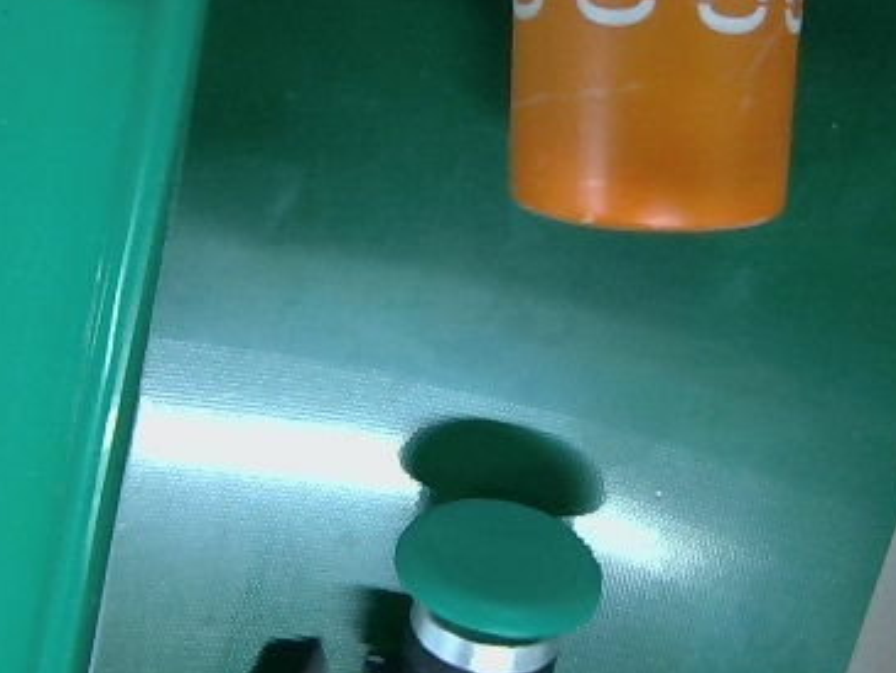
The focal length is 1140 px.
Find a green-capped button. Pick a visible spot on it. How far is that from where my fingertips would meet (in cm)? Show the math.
Where the fingertips would meet: at (665, 657), depth ≈ 16.0 cm
Green-capped button: at (492, 566), depth ≈ 20.4 cm
Ahead = object depth - fingertip depth = 20.4 - 16.0 = 4.4 cm
Right of the fingertips ≈ -2.8 cm
Down from the fingertips ≈ 0.0 cm
Straight-line distance = sqrt(ahead^2 + right^2 + down^2) = sqrt(4.4^2 + (-2.8)^2 + 0.0^2) = 5.2 cm
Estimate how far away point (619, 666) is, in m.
0.227
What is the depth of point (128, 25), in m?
0.264
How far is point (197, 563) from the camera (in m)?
0.221
